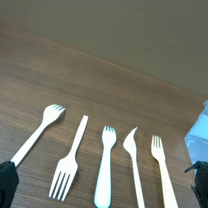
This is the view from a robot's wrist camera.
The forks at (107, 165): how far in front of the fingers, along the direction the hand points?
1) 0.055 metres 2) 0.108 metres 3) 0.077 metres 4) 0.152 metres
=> 4)
